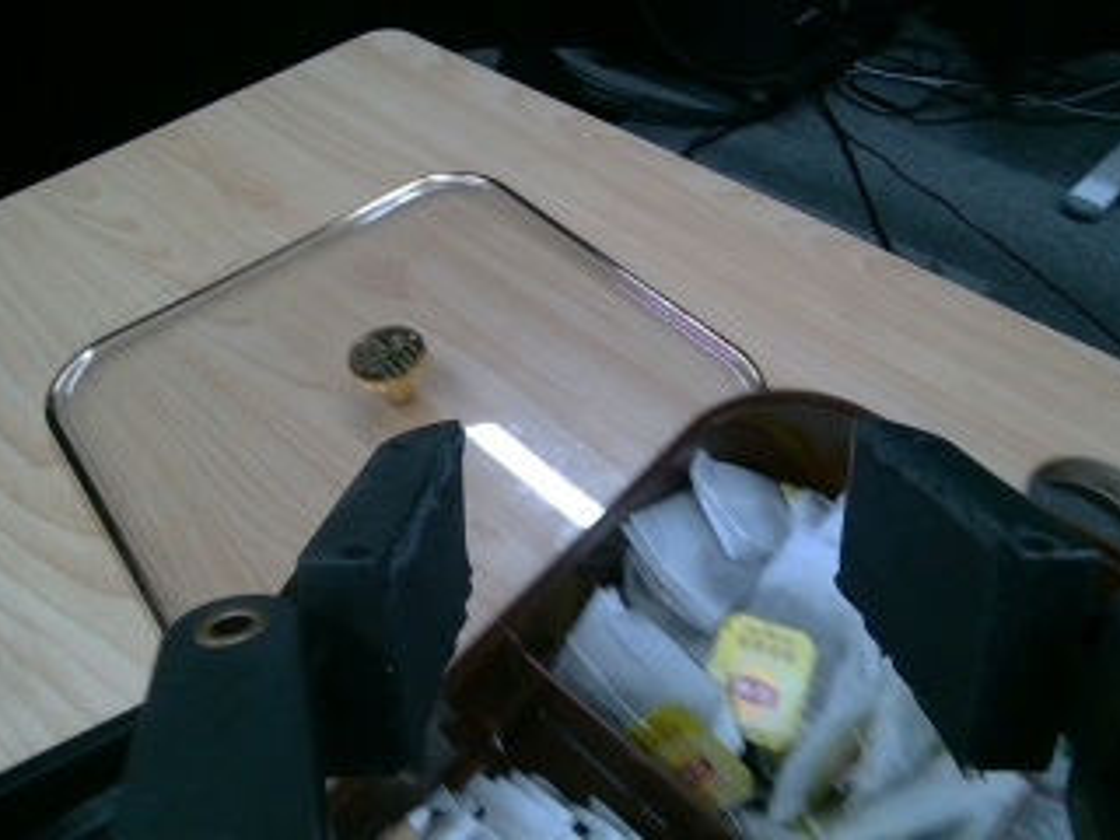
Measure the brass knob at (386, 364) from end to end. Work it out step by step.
True span ≈ 3.1 cm
Endpoints: (351, 364), (425, 364)
Span in the image = 425 − 351 = 74 px
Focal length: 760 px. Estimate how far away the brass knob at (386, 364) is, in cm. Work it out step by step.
Depth = focal length × true span / span in the image = 760 × 3.1 / 74 = 31.8 cm
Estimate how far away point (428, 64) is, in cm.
52.6
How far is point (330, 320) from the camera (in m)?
0.37
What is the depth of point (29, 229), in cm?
42.6
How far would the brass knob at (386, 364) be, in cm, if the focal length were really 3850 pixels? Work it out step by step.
Depth = focal length × true span / span in the image = 3850 × 3.1 / 74 = 161.3 cm
